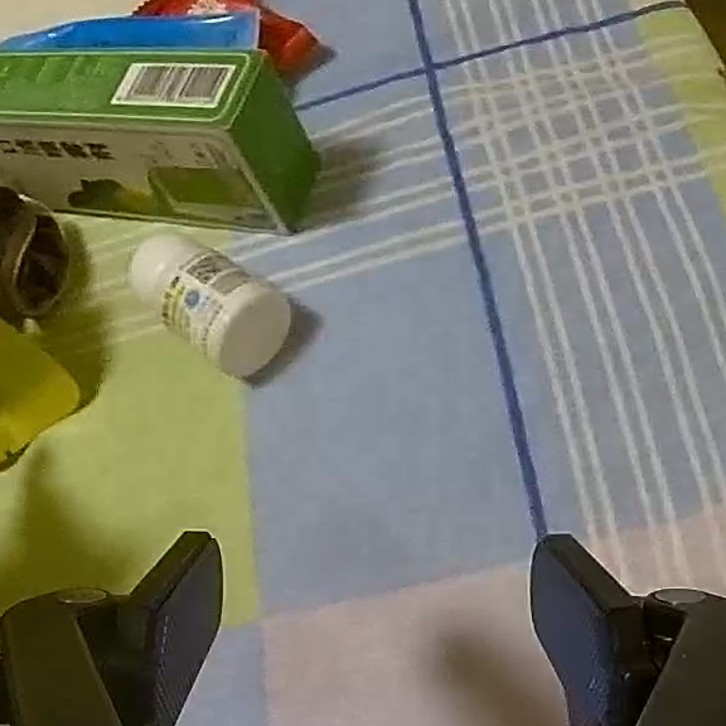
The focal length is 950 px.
Side to side, the width of the bottle is about 25 millimeters.
Measured end to end, the bottle is approximately 53 millimeters.
